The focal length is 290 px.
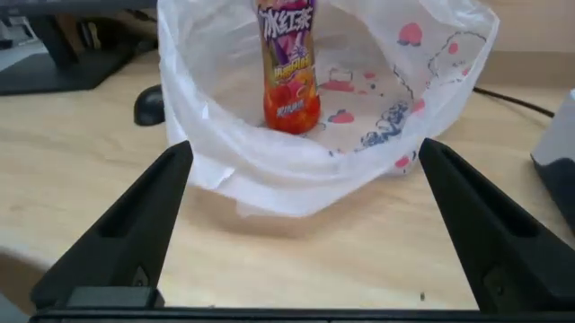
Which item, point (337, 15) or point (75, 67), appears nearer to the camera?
point (337, 15)

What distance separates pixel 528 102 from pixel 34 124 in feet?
2.108

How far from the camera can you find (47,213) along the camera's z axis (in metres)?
0.269

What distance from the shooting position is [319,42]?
1.472 ft

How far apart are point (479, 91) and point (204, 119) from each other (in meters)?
0.343

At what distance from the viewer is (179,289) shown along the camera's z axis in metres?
0.199

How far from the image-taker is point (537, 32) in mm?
439

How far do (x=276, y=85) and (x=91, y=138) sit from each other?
24.7 cm

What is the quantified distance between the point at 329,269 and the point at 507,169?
188 millimetres

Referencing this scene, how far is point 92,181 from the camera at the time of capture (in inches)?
11.70

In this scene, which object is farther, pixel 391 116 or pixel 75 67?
pixel 75 67

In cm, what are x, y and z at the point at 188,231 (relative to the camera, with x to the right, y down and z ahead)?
(-7.8, 5.7, 23.5)

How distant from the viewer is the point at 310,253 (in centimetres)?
20.9

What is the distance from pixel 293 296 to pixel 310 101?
0.630 ft

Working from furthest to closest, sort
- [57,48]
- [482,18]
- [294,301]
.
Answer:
[57,48], [482,18], [294,301]

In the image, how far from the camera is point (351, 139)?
30.9cm

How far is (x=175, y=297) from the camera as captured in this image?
195mm

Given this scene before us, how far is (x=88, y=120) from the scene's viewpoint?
399 millimetres

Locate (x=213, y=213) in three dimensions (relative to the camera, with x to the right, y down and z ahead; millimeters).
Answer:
(-61, 45, 247)

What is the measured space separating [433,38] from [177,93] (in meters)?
0.281

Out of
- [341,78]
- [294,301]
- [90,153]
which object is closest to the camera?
[294,301]

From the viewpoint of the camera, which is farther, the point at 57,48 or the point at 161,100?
the point at 57,48

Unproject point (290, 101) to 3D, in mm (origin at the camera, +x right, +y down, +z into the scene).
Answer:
(5, -59, 299)
